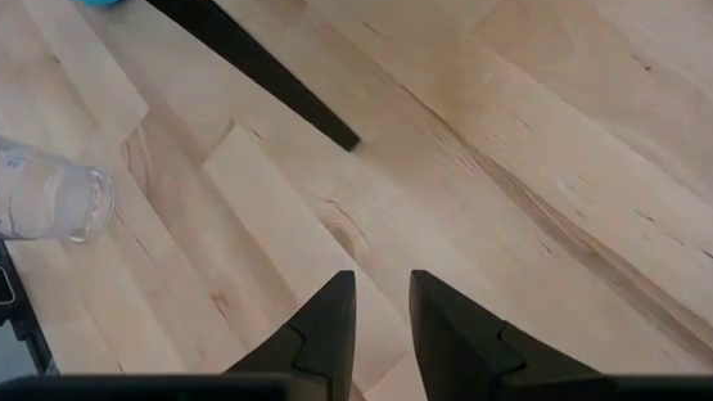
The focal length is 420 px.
<question>How much distance lies between the point at (186, 194) and the point at (702, 35), point to point (centimeters)? No need to be exact. Number only.</question>
<answer>32</answer>
<question>The point at (162, 230) vs the point at (669, 264), which is nearer the lens?</question>
<answer>point at (669, 264)</answer>
<question>Which lies at the greater depth: the point at (677, 237) or the point at (261, 111)?</question>
<answer>point at (261, 111)</answer>
<question>Depth difference? the point at (186, 194) vs. the point at (267, 81). Measure in centimeters. No need to be exact. Number only.</question>
<answer>13</answer>
